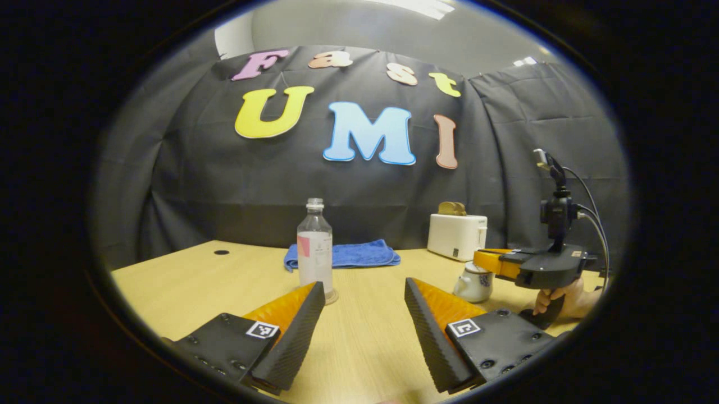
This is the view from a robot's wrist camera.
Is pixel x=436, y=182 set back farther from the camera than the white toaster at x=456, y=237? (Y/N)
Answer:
Y
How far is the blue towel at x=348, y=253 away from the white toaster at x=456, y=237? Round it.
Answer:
about 0.37 metres
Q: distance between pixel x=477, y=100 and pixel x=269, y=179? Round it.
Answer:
about 1.38 metres
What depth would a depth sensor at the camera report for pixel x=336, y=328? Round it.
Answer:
about 0.21 metres
